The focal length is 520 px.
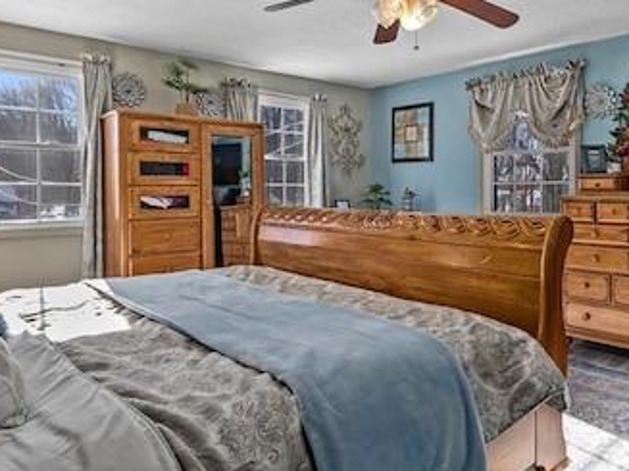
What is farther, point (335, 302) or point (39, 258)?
point (39, 258)

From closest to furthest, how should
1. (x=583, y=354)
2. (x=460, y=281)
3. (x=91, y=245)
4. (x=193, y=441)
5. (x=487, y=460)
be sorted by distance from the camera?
(x=193, y=441) → (x=487, y=460) → (x=460, y=281) → (x=583, y=354) → (x=91, y=245)

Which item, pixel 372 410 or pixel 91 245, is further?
pixel 91 245

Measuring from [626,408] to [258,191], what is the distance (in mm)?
3232

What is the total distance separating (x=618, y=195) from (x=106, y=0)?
3.54 meters

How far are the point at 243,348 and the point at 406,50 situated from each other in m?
3.43

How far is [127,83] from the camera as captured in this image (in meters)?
4.45

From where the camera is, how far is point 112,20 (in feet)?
12.4

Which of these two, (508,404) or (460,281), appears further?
(460,281)

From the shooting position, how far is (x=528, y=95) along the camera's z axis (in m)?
4.25

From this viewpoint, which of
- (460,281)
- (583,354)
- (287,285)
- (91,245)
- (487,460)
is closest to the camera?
(487,460)

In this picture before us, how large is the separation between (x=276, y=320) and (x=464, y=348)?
66 centimetres

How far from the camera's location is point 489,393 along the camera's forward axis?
1646 millimetres

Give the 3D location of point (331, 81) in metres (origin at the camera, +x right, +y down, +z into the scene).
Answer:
(0.22, -1.68, 5.60)

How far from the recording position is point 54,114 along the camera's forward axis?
4348 millimetres

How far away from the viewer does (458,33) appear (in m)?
3.74

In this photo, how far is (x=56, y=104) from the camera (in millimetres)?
4344

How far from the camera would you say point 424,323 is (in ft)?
6.03

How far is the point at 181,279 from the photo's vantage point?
2.76 meters

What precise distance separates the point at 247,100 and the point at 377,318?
360cm

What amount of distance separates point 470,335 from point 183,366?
0.89m

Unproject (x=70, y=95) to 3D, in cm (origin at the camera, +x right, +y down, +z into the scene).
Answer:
(-183, -111, 436)

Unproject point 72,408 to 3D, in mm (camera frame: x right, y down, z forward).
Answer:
(-512, 373, 1297)
